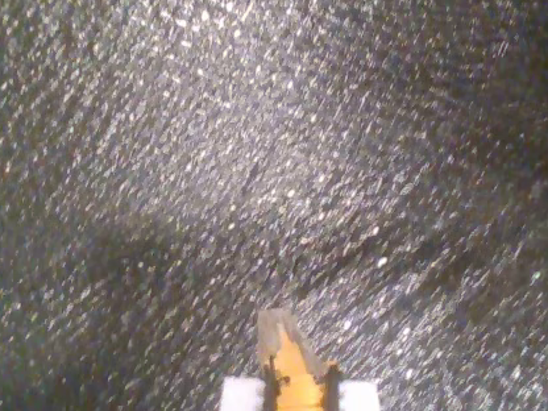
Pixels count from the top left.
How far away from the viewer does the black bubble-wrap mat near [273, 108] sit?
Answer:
~40 cm
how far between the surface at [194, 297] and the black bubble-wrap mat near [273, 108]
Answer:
~10 cm
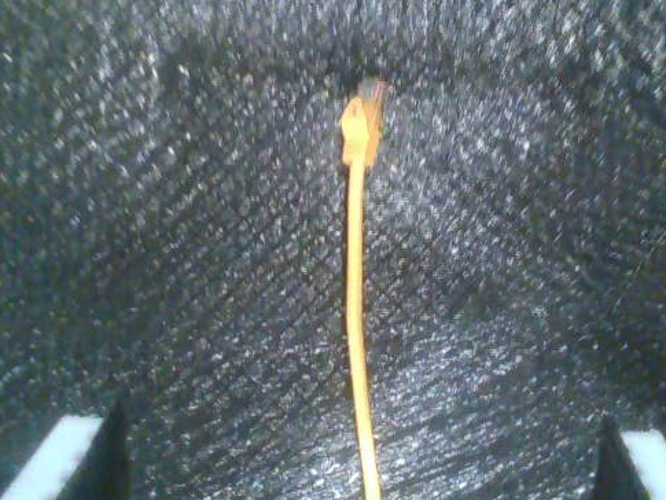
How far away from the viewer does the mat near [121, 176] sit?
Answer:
~34 cm
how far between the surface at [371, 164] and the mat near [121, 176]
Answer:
~10 cm
